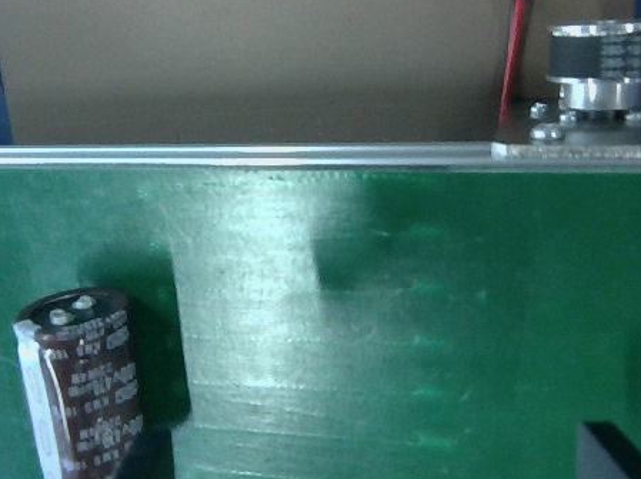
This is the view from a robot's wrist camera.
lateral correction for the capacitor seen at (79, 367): left
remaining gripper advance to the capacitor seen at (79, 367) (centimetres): 1.9
